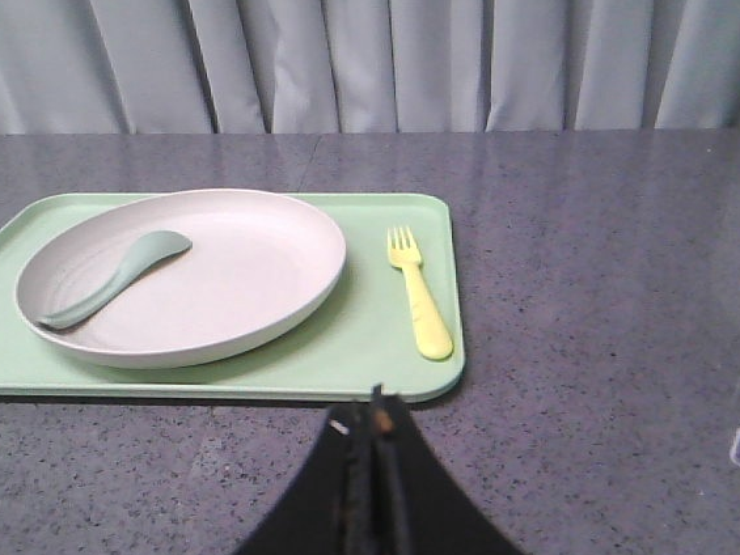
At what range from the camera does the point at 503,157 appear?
67.8 centimetres

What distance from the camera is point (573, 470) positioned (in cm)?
32.2

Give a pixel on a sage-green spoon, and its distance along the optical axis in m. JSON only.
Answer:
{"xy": [115, 278], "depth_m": 0.468}

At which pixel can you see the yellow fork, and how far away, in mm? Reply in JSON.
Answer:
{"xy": [419, 295], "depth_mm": 442}

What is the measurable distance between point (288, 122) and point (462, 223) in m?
0.303

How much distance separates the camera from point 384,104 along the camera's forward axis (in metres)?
0.742

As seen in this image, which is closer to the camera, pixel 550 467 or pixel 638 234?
pixel 550 467

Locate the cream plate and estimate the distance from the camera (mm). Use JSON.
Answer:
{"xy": [184, 278], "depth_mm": 482}

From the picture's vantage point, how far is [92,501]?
31.2 cm

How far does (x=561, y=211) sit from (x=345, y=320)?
242 millimetres

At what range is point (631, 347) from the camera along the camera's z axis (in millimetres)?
403

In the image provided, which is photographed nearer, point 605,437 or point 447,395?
point 605,437

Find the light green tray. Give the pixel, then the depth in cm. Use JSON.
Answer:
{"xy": [373, 350], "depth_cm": 40.3}

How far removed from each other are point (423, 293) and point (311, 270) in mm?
95

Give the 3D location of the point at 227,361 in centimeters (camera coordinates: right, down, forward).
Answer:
(-8.8, 5.2, 39.7)

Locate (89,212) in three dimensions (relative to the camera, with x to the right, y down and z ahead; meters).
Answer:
(-0.254, -0.059, 0.583)

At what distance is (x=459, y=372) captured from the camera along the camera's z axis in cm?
36.7

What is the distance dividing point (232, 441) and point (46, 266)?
220 millimetres

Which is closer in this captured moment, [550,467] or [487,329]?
[550,467]

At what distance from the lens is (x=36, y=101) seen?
30.25 inches

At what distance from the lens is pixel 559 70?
2.317 ft
